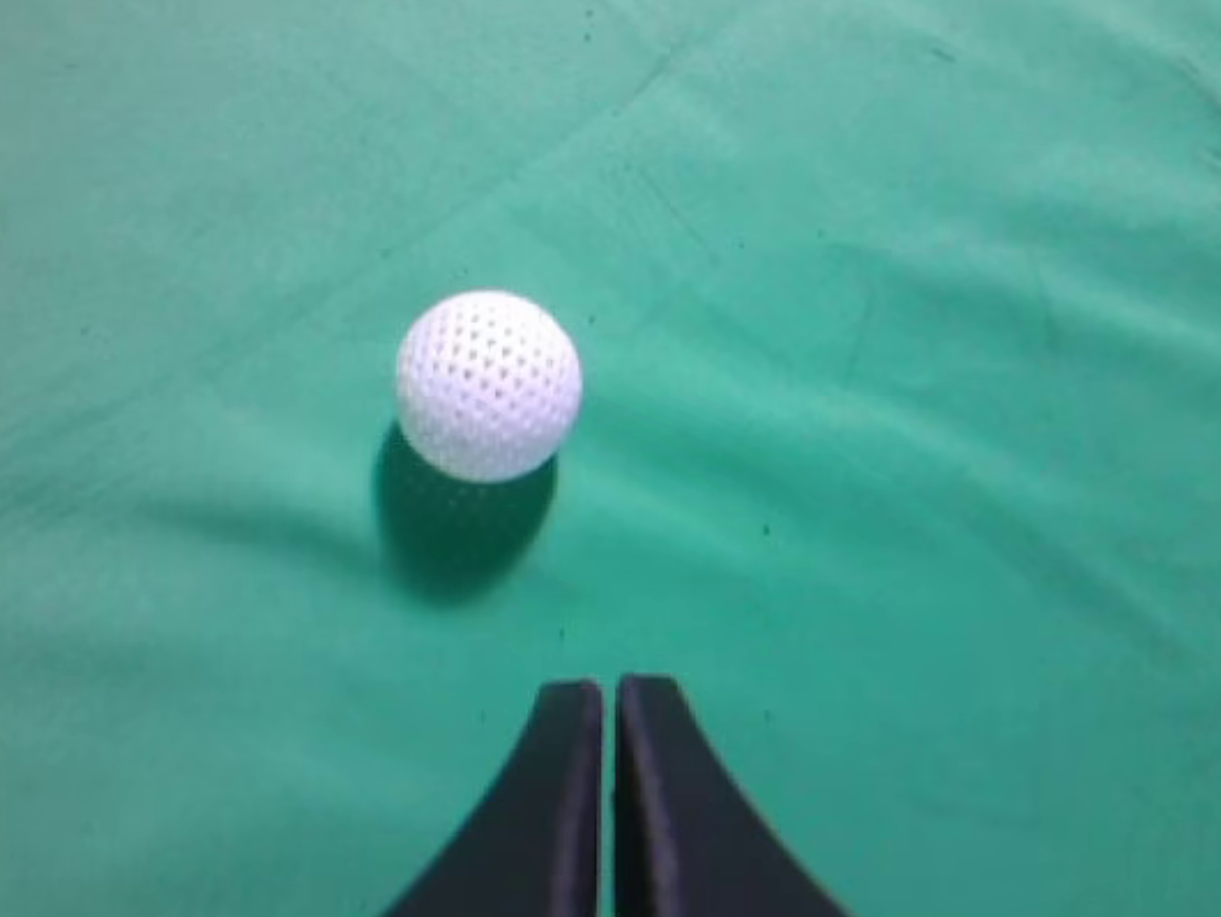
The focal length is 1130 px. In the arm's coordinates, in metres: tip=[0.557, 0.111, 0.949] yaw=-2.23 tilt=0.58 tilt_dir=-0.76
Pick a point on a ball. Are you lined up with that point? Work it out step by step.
Ball: pixel (487, 362)
Going straight down, the gripper lands at: (564, 737)
Offset right in the image ~ -0.019 m
Offset up in the image ~ 0.072 m
Image right, in the arm's axes = (cos(yaw), sin(yaw)) = (cos(-2.23), sin(-2.23)) = (-0.612, -0.790)
Image up, in the arm's axes = (-sin(yaw), cos(yaw)) = (0.790, -0.612)
Move = offset right * image right + offset up * image up = -0.019 * (-0.612, -0.790) + 0.072 * (0.790, -0.612) = (0.069, -0.029) m
New position = tip + move = (0.557, 0.111) + (0.069, -0.029) = (0.626, 0.082) m
Distance to move = sqrt(0.069**2 + (-0.029)**2) = 0.075 m
Lined up (within 0.02 m)? 0.075 >= 0.02, so no
